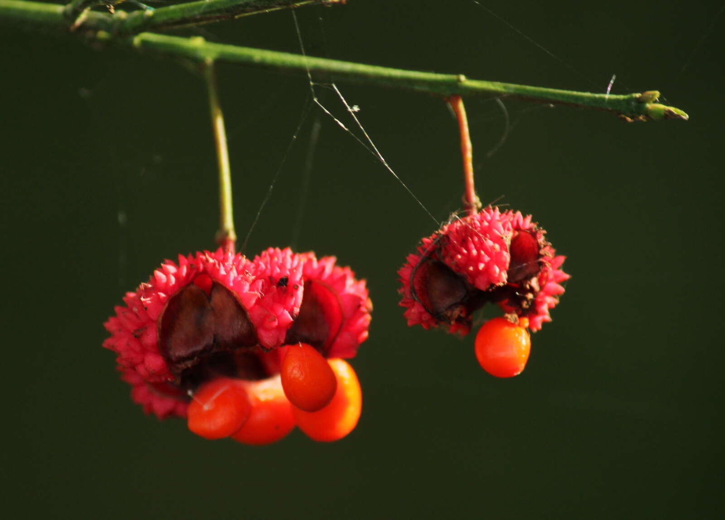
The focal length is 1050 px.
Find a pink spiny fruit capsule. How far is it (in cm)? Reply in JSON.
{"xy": [232, 325], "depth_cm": 7.4}
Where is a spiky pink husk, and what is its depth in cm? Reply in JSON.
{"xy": [251, 296], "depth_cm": 7.3}
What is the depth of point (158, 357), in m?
0.07
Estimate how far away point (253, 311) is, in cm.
7.3
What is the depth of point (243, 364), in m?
0.08
